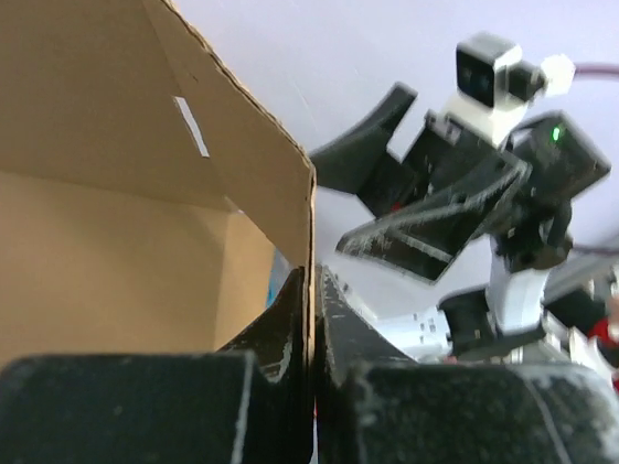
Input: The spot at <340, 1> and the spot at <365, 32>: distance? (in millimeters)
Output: approx 62mm
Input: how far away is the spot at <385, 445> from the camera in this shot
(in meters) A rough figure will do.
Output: Estimated at 0.03m.
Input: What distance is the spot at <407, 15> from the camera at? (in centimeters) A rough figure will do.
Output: The camera is 64cm from the spot at <407, 15>.
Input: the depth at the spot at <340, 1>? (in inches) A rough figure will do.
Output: 26in, roughly.
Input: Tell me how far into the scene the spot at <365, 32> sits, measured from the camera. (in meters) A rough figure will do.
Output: 0.68m.
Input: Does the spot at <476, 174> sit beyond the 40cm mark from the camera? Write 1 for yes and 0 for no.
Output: 0
